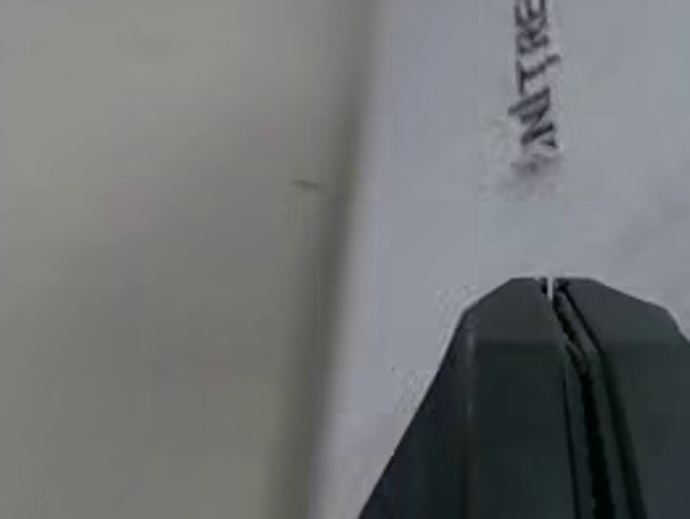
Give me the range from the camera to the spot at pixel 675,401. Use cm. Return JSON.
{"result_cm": 7.1}
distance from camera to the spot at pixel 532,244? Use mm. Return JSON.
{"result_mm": 128}
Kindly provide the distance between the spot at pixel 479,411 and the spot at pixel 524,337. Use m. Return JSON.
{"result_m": 0.009}
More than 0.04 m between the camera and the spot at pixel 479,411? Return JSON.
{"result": true}
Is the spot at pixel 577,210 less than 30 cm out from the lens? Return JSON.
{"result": true}
